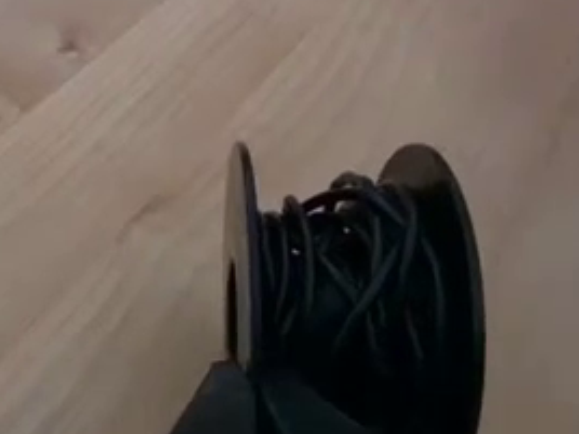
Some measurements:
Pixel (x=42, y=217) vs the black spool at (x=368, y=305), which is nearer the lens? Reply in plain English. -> The black spool at (x=368, y=305) is closer.
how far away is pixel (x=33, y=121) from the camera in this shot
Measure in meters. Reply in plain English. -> Somewhere near 0.189 m.
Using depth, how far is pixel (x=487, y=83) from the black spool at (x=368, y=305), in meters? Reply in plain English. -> Roughly 0.152 m.
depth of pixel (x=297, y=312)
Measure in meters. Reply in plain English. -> About 0.118 m from the camera.
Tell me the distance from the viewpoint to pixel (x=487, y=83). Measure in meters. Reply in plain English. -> I'd say 0.249 m.
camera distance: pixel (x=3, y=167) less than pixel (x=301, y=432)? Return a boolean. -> False
